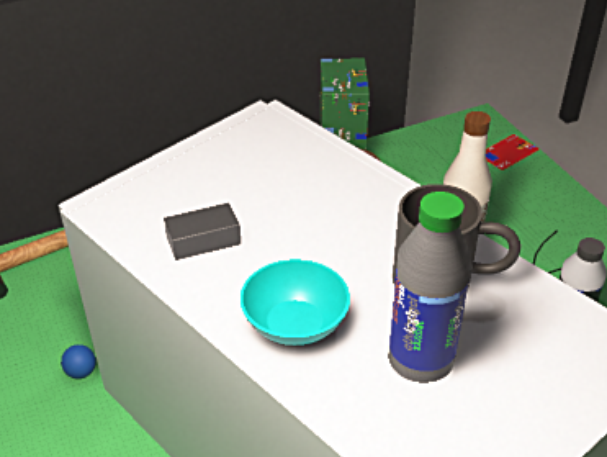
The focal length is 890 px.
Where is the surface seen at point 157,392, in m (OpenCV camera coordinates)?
(-0.154, 0.173, 0.929)

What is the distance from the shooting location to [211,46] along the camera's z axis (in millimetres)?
1557

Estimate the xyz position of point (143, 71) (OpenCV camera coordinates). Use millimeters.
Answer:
(-273, -266, 1525)

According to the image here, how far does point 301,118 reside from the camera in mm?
1013

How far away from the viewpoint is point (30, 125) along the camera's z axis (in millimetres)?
1489

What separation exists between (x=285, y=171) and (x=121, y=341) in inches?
9.87

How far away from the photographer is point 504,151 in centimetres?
144.2

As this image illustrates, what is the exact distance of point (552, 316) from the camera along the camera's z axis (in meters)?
0.78

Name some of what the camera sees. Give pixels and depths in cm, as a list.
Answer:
- bowl (295, 300): 79.1 cm
- box (202, 231): 82.8 cm
- ball (77, 361): 106.3 cm
- bottle (431, 292): 65.8 cm

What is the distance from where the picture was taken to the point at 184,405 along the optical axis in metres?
0.89

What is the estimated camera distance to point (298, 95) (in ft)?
5.59

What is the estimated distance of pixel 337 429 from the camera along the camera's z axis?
690mm
